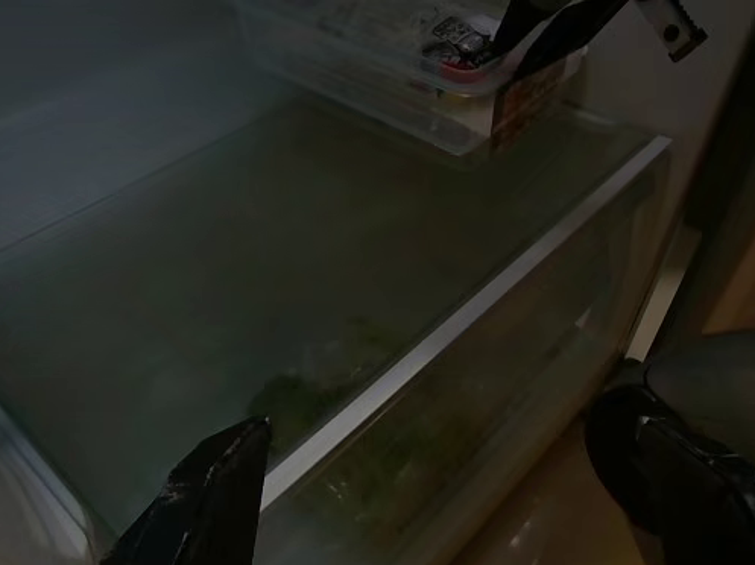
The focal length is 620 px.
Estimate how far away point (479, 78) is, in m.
0.414
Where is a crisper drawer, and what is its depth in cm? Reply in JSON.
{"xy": [296, 261], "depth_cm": 44.4}
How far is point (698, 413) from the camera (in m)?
0.309
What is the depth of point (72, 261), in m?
0.423
